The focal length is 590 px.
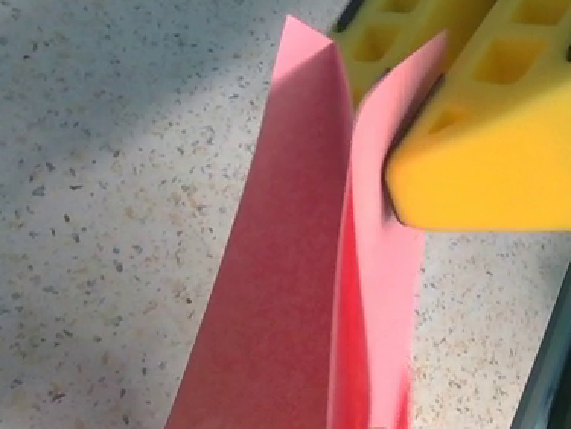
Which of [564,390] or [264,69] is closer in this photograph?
[264,69]

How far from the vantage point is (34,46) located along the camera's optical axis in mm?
219

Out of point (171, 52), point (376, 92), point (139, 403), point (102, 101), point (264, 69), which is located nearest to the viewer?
point (376, 92)

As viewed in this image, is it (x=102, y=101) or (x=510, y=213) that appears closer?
(x=510, y=213)

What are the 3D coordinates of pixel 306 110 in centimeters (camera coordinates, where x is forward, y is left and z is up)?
(10.8, -0.4, 1.9)

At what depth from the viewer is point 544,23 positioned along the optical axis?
0.335 feet

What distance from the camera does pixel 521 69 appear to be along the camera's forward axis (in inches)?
3.92

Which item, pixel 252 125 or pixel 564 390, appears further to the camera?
pixel 564 390

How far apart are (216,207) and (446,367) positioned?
142 millimetres

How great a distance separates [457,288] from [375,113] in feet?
0.80

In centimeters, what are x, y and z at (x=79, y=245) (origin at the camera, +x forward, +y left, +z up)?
(20.2, 6.7, -1.0)

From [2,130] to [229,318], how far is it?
0.444 ft

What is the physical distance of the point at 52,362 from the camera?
0.18 meters

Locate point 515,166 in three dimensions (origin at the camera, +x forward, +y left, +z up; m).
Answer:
(0.097, -0.039, 0.008)

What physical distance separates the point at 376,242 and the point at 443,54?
0.136 ft

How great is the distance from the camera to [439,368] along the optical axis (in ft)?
0.93

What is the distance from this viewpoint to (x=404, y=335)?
0.13 metres

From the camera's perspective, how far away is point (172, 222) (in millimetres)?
226

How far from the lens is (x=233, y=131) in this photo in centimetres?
26.0

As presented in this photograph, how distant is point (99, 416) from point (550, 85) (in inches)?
6.33

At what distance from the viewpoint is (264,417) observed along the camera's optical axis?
0.327ft

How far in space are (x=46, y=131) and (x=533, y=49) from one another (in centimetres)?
16.6

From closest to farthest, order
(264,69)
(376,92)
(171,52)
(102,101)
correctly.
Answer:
(376,92) < (102,101) < (171,52) < (264,69)
